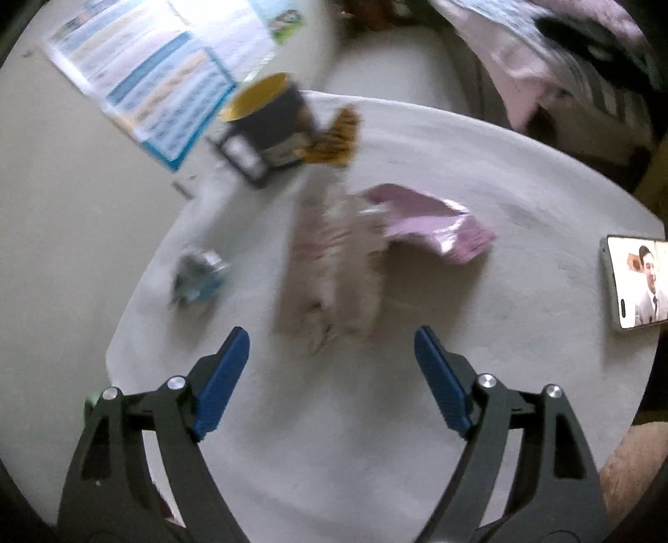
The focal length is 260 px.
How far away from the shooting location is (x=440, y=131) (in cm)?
21.4

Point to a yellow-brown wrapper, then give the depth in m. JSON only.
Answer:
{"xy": [334, 138], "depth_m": 0.226}

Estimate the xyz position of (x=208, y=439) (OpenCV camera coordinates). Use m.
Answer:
(-0.112, 0.160, 0.171)

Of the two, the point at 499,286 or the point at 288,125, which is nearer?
the point at 499,286

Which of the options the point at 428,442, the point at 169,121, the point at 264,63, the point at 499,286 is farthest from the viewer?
the point at 264,63

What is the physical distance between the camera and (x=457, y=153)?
0.649 feet

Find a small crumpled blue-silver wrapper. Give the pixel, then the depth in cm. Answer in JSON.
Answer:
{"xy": [198, 278], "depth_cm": 21.0}

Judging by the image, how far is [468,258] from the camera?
12.3 centimetres

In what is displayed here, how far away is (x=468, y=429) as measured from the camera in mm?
57

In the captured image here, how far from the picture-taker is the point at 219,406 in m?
0.076

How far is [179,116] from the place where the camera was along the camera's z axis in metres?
0.502

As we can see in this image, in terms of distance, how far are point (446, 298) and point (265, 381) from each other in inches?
5.75

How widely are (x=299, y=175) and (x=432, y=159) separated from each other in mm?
132

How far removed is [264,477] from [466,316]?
19.3cm

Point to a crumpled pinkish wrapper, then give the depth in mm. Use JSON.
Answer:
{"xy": [330, 267], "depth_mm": 140}

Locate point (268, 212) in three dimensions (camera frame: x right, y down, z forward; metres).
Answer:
(-0.064, -0.050, 0.248)

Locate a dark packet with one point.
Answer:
(246, 159)

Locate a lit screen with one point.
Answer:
(634, 284)

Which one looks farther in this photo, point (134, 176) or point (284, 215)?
point (134, 176)

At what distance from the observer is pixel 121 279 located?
41.8cm

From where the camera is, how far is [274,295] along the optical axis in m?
0.206

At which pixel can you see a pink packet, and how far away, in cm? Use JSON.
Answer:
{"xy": [430, 222], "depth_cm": 13.7}

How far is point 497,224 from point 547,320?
0.079 m
